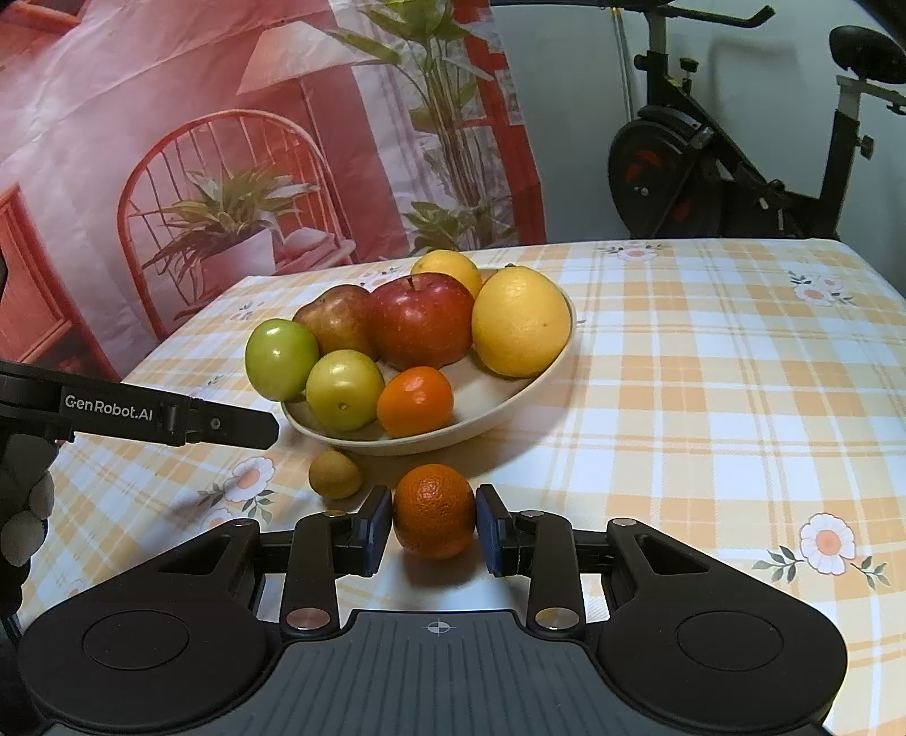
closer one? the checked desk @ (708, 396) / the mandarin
the mandarin

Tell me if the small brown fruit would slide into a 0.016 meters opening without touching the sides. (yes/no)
no

